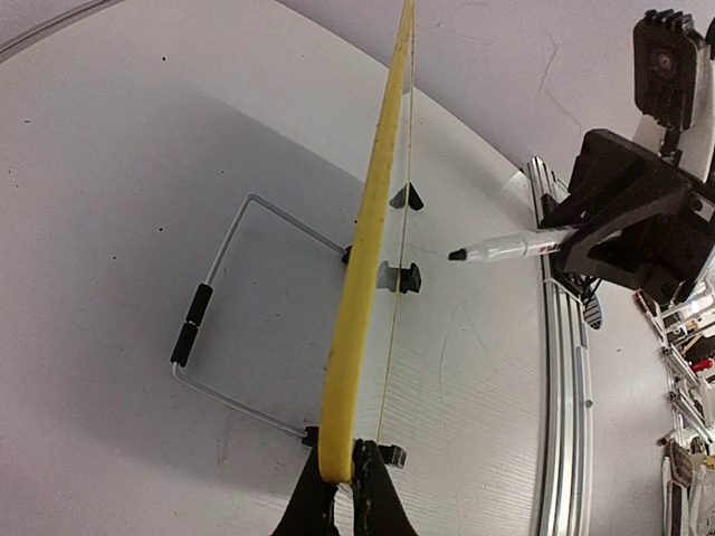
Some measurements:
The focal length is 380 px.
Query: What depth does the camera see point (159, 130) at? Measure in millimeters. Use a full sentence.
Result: From where the picture was taken, point (159, 130) is about 296 millimeters away.
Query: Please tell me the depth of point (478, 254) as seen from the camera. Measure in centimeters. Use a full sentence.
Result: In camera coordinates, point (478, 254) has a depth of 12.3 centimeters.
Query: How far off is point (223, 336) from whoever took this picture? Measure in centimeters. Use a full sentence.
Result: From the viewpoint of this photo, point (223, 336) is 24.6 centimeters away.
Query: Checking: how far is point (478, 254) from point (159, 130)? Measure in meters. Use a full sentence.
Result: The Euclidean distance from point (478, 254) to point (159, 130) measures 0.297 meters.
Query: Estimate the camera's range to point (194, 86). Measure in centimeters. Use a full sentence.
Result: Measured from the camera, point (194, 86) is 34.3 centimeters away.
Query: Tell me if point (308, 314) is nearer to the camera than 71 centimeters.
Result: Yes
